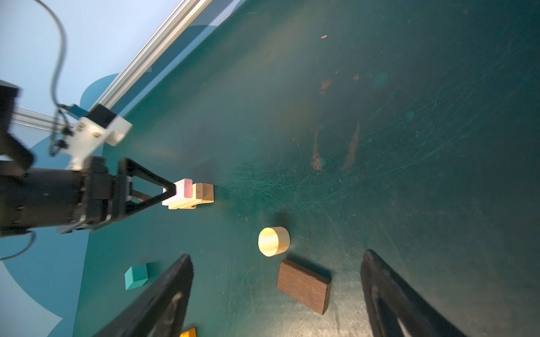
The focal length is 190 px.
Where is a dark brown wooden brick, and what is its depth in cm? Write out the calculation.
Pixel: (301, 282)
Opposite edges: (278, 273), (328, 298)
Span in pixels = √((328 − 278)² + (298 − 273)²) = 56 px
Real span ≈ 6.0 cm
Distance = focal length × real span / span in pixels = 190 × 6.0 / 56 = 20.4 cm
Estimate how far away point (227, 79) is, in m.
0.399
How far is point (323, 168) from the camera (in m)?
0.246
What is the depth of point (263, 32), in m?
0.371
